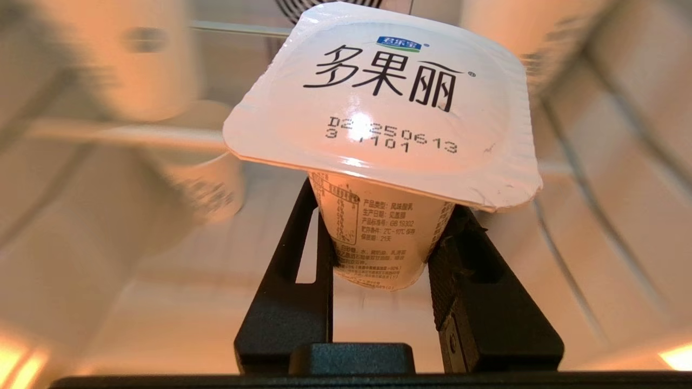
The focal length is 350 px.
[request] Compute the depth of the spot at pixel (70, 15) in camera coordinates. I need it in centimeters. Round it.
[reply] Approximately 16 cm
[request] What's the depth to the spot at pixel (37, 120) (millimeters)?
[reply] Approximately 196 mm
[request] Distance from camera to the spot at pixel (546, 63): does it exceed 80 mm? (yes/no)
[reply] Yes
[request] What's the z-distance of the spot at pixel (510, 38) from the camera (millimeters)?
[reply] Approximately 173 mm
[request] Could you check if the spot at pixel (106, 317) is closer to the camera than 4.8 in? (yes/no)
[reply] No
